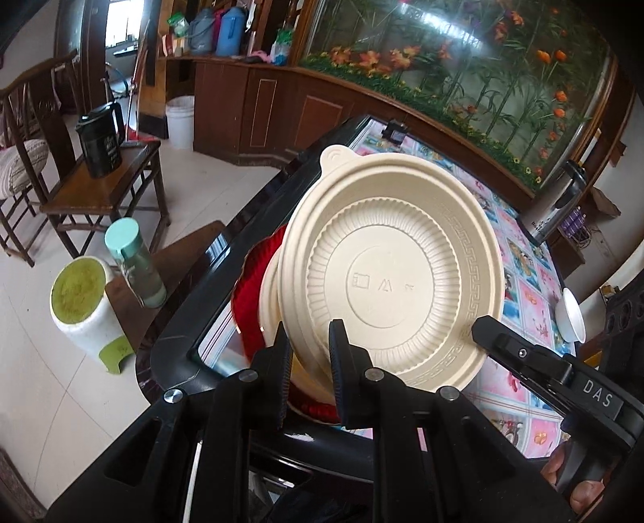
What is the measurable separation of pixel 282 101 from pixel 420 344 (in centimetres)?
155.8

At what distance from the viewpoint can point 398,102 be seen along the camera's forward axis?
1.089 m

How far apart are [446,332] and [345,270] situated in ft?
0.279

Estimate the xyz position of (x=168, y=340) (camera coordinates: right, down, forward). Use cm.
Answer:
(-12.3, 6.7, 18.4)

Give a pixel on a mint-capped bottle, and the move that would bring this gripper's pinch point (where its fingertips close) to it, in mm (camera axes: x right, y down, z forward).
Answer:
(135,264), offset (-275, -34, 192)

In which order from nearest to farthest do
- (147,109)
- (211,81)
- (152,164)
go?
1. (152,164)
2. (211,81)
3. (147,109)

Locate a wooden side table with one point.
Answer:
[105, 189]

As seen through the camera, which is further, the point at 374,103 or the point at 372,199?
the point at 374,103

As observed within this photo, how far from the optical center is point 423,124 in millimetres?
1090

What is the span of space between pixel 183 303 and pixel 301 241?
15.5cm

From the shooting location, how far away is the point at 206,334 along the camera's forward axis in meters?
0.198

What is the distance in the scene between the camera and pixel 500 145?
3.360 feet

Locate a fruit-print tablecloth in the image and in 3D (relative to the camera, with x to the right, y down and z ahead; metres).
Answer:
(519, 282), at (0.444, 0.039, 0.383)

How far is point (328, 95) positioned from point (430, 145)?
32.03 inches

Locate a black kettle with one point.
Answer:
[100,140]

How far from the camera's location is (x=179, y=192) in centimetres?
129.9

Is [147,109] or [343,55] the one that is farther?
[147,109]

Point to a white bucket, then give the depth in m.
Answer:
(180, 121), 1.385 m

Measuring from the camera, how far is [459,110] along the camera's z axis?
1010 millimetres

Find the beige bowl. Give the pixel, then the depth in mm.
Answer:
(393,278), 156 mm

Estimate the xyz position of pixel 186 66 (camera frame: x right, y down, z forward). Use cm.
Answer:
(-95.1, -152.2, 128.3)

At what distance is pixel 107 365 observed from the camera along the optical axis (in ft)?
1.922

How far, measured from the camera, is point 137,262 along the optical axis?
32.7cm
